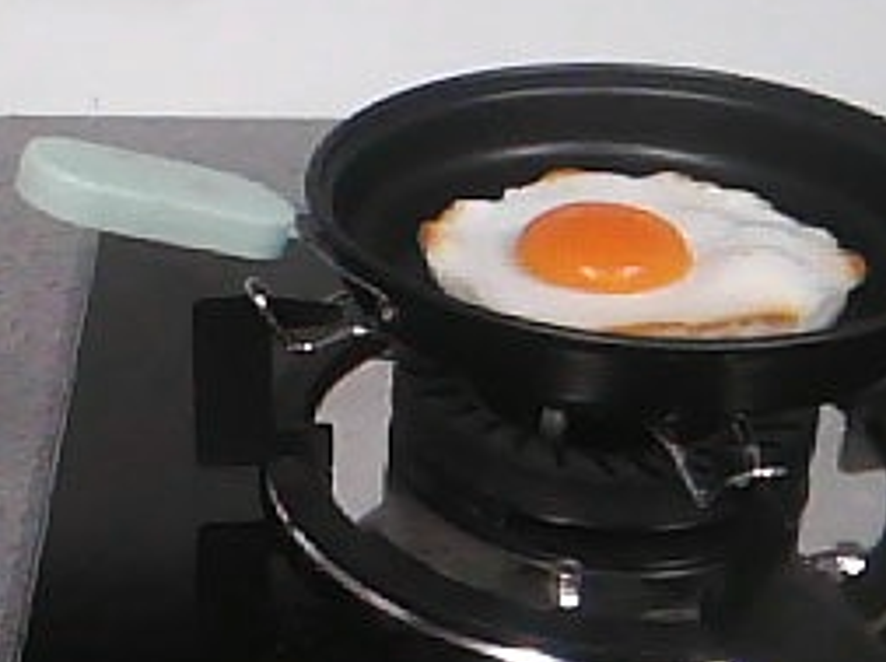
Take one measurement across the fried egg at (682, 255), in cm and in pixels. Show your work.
True size ≈ 10.8 cm
Edge pixels: (421, 241), (861, 265)
Apparent size = √((861 − 421)² + (265 − 241)²) = 441 px
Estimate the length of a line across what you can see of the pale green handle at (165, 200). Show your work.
True size ≈ 6.3 cm
Edge pixels: (18, 171), (296, 227)
Apparent size = √((296 − 18)² + (227 − 171)²) = 284 px
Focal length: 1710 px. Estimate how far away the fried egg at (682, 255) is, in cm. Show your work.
Distance = focal length × true size ÷ apparent size = 1710 × 10.8 ÷ 441 = 41.9 cm
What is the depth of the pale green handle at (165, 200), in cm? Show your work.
Distance = focal length × true size ÷ apparent size = 1710 × 6.3 ÷ 284 = 37.9 cm
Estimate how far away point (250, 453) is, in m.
0.45
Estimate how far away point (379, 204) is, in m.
0.47
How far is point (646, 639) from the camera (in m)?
0.40
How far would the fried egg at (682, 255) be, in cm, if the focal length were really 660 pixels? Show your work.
Distance = focal length × true size ÷ apparent size = 660 × 10.8 ÷ 441 = 16.2 cm
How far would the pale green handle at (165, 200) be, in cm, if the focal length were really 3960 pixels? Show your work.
Distance = focal length × true size ÷ apparent size = 3960 × 6.3 ÷ 284 = 87.8 cm
